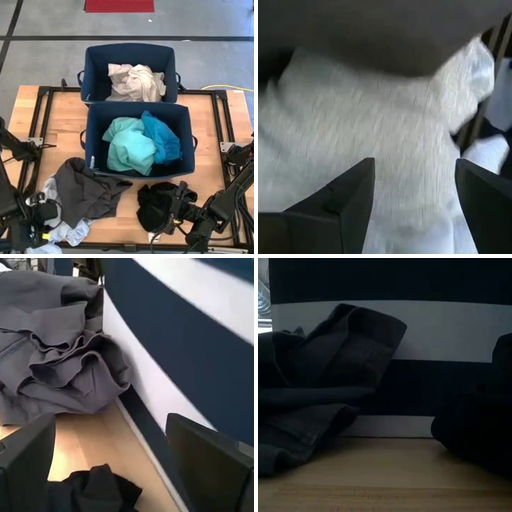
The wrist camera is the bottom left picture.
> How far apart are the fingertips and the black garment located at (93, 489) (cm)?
14.8 centimeters from the fingertips.
